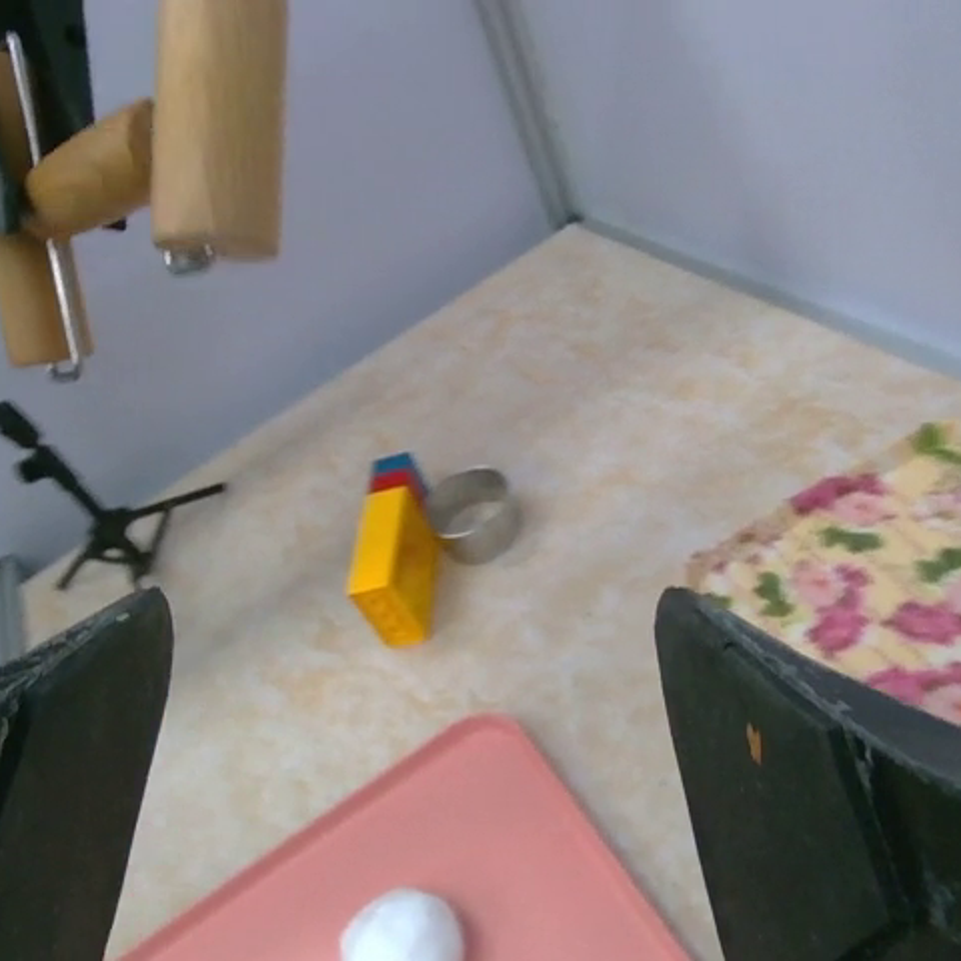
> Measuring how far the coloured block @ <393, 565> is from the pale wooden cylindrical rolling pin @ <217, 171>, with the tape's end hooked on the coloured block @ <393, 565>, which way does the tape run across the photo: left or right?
left
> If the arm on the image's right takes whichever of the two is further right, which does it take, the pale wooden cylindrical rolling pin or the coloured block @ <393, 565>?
the coloured block
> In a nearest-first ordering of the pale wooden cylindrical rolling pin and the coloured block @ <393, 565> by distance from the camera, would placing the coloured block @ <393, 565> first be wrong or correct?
wrong
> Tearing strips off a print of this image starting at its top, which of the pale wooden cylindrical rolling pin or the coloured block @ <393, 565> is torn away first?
the pale wooden cylindrical rolling pin
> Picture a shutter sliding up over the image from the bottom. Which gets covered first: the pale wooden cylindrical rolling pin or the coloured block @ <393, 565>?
the coloured block
